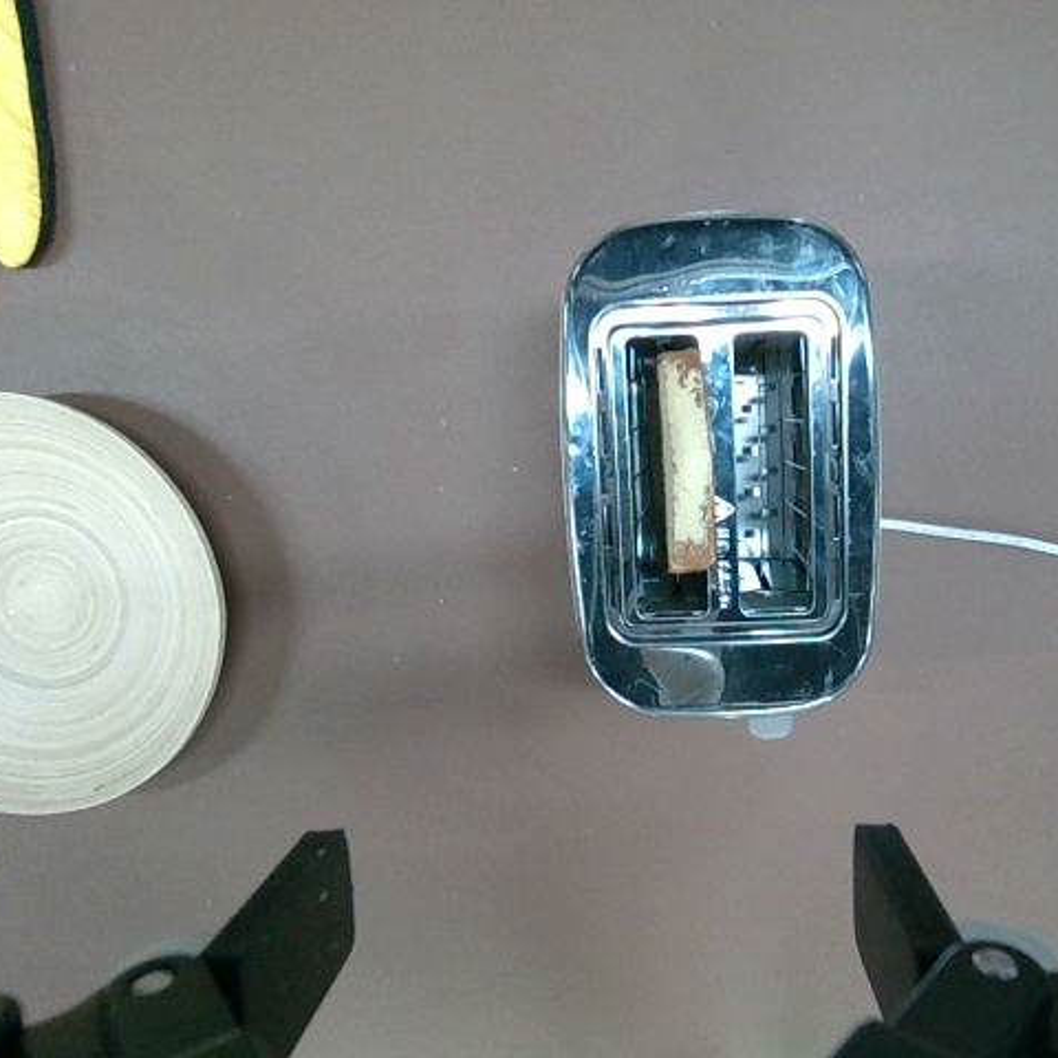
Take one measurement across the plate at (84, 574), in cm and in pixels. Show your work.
Physical span: about 28.1 cm
Edges: (87, 415), (87, 805)
Span in the image = 805 - 415 = 390 px
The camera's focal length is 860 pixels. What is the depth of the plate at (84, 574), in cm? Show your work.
Depth = focal length * physical span / span in the image = 860 * 28.1 / 390 = 62.0 cm
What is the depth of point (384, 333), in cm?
59.8
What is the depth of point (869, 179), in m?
0.571
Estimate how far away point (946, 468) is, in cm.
59.4
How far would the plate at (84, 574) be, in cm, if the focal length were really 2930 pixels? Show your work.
Depth = focal length * physical span / span in the image = 2930 * 28.1 / 390 = 211.1 cm
